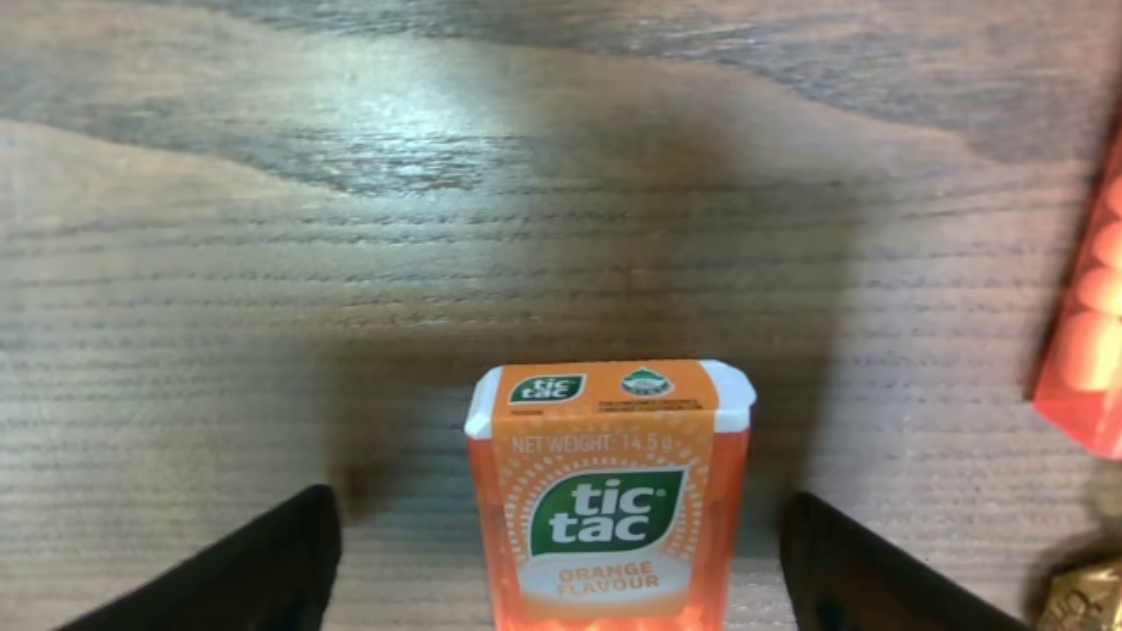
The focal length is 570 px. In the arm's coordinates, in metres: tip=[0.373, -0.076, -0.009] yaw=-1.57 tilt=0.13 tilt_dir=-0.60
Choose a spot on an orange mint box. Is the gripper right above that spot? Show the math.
Orange mint box: at (603, 509)
Spot straight below the gripper: (550, 527)
Error right in the image ≈ 0.007 m
Error up in the image ≈ 0.017 m
Image right, in the arm's axes = (cos(yaw), sin(yaw)) = (cos(-1.57), sin(-1.57)) = (0.001, -1.000)
Image up, in the arm's axes = (-sin(yaw), cos(yaw)) = (1.000, 0.001)
Move = error right · image right + error up · image up = 0.007 · (0.001, -1.000) + 0.017 · (1.000, 0.001) = (0.017, -0.007) m
Target = tip + move = (0.373, -0.076) + (0.017, -0.007) = (0.390, -0.083) m
Length of the move = √(0.017² + (-0.007)²) = 0.018 m
Lined up (within 0.02 m)? 0.018 < 0.02, so yes
